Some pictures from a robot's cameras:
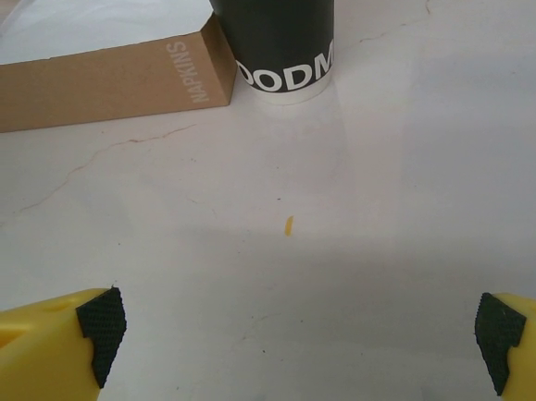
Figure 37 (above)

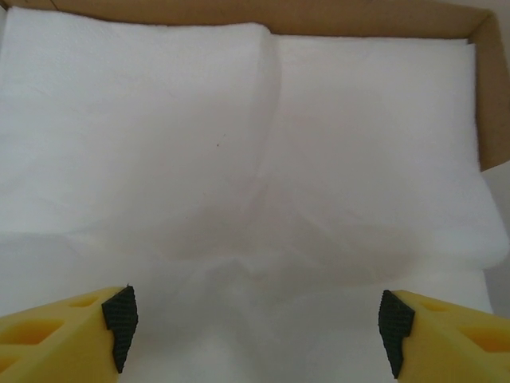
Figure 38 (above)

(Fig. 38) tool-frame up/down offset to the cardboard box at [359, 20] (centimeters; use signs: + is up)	8
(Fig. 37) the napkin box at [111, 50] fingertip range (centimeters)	21
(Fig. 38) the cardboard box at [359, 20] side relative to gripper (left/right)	right
